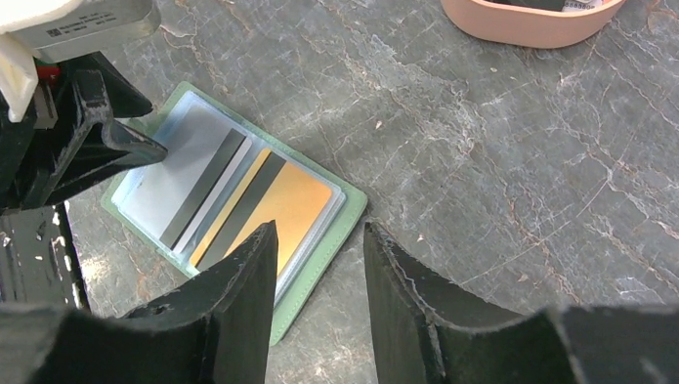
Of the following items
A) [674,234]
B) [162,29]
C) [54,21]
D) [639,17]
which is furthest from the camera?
[162,29]

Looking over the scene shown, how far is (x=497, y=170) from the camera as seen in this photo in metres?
0.242

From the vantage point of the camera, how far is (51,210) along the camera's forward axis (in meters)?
0.294

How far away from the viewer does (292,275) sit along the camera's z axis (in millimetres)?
243

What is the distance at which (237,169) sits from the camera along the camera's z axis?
0.260m

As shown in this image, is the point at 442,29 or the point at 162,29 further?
the point at 162,29

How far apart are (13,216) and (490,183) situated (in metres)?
0.331

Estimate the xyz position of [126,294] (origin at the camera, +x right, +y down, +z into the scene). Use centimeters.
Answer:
(-14.0, 6.7, 27.3)

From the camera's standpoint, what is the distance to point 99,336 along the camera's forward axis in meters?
0.037

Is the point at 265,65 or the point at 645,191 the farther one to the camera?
the point at 265,65

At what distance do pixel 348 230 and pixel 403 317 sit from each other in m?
0.171

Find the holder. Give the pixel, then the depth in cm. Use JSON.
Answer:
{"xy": [330, 237], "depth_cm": 24.6}

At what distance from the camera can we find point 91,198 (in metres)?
0.289

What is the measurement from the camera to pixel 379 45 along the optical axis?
26.8cm

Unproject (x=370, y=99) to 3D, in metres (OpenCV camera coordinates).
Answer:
(0.019, -0.058, 0.263)

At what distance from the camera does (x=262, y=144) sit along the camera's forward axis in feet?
0.854

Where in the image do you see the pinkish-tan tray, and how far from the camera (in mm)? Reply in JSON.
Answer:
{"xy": [537, 21], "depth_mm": 215}

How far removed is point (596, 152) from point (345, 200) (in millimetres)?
141

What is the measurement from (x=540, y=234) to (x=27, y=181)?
260 millimetres
